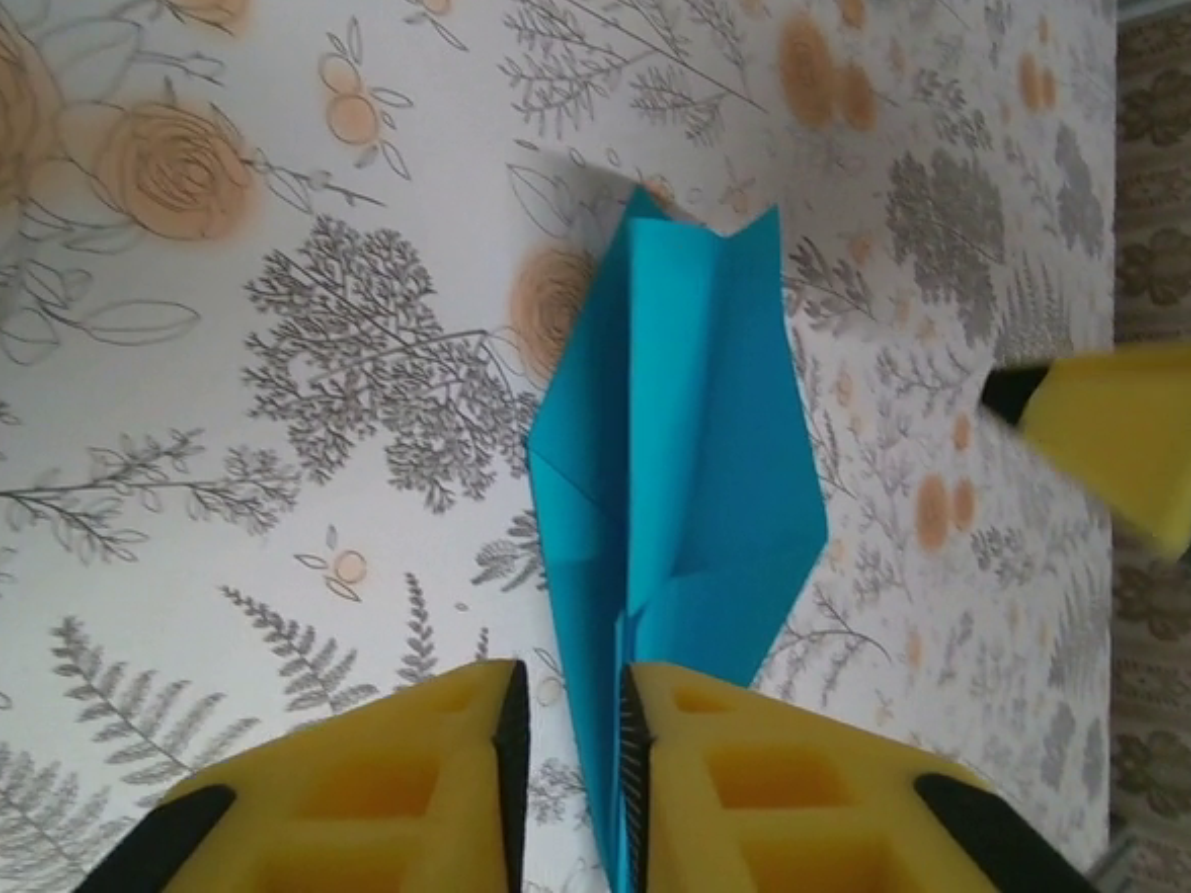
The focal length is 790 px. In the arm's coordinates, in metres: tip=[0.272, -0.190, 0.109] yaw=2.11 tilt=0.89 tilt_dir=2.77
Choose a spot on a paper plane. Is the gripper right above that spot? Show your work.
Paper plane: at (685, 448)
Where the gripper would land: (251, 594)
Error right in the picture ≈ 0.110 m
Error up in the picture ≈ 0.028 m
Picture right, in the arm's axes = (cos(yaw), sin(yaw)) = (cos(2.11), sin(2.11)) = (-0.513, 0.858)
Picture up, in the arm's axes = (-sin(yaw), cos(yaw)) = (-0.858, -0.513)
Move = error right · picture right + error up · picture up = 0.110 · (-0.513, 0.858) + 0.028 · (-0.858, -0.513) = (-0.080, 0.080) m
New position = tip + move = (0.272, -0.190) + (-0.080, 0.080) = (0.192, -0.110) m
Distance to move = √((-0.080)² + 0.080²) = 0.113 m
Lined up (within 0.02 m)? 0.113 ≥ 0.02, so no
